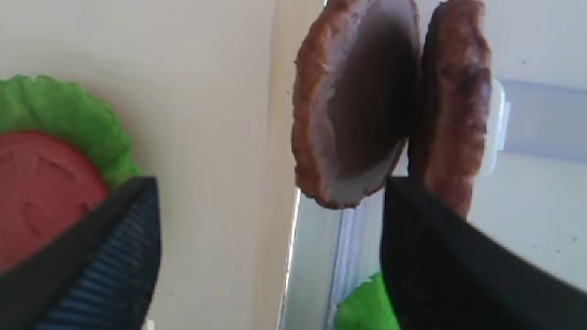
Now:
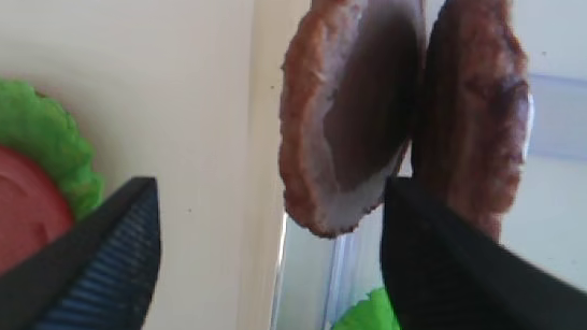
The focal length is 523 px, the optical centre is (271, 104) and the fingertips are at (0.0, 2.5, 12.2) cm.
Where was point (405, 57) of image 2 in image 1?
[401, 62]
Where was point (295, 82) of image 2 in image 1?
[305, 72]
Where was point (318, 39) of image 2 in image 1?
[324, 37]
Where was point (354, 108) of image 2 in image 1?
[354, 98]
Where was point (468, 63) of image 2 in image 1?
[444, 57]
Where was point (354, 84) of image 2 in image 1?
[354, 77]
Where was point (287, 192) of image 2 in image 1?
[298, 166]
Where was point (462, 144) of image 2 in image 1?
[439, 120]
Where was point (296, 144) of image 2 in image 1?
[305, 123]
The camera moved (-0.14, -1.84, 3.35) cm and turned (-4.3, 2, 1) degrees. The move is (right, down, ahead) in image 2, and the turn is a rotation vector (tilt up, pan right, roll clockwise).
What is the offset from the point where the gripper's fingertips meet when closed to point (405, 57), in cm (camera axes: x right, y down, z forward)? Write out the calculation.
Same point in image 1: (401, 62)
Lens distortion: small
With the camera's turn undone = (401, 62) rotated by (4.3, -2, -1) degrees = (382, 21)
Disparity in y = 21 - 57 = -36 px
Pixels from centre = 21 - 104 = -83 px
Depth = (focal length * move down - pixels from centre * move ahead) / disparity = (523 * (-1.84) - (-83) * 3.35) / (-36) = (-962.32 - (-278.05)) / (-36) = -684.27 / (-36) = 19.0 cm
Right of the camera = (x - centre x) * depth / focal length = (405 - 271) * 19.0 / 523 = 4.9 cm
Down from the camera = (y - centre y) * depth / focal length = (57 - 104) * 19.0 / 523 = -1.7 cm
From the fingertips = (right, down, depth) - fingertips = (4.9, -1.7, 19.0) - (0.0, 2.5, 12.2) = (4.9, -4.2, 6.8) cm
Between the fingers? no
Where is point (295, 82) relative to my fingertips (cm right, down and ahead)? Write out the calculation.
Same point in image 1: (305, 72)
Lens distortion: small
With the camera's turn undone = (305, 72) rotated by (4.3, -2, -1) degrees = (286, 32)
Disparity in y = 32 - 82 = -50 px
Pixels from centre = 32 - 104 = -72 px
Depth = (focal length * move down - pixels from centre * move ahead) / disparity = (523 * (-1.84) - (-72) * 3.35) / (-50) = (-962.32 - (-241.2)) / (-50) = -721.12 / (-50) = 14.4 cm
Right of the camera = (x - centre x) * depth / focal length = (295 - 271) * 14.4 / 523 = 0.7 cm
Down from the camera = (y - centre y) * depth / focal length = (82 - 104) * 14.4 / 523 = -0.6 cm
From the fingertips = (right, down, depth) - fingertips = (0.7, -0.6, 14.4) - (0.0, 2.5, 12.2) = (0.7, -3.1, 2.2) cm
Between the fingers? no
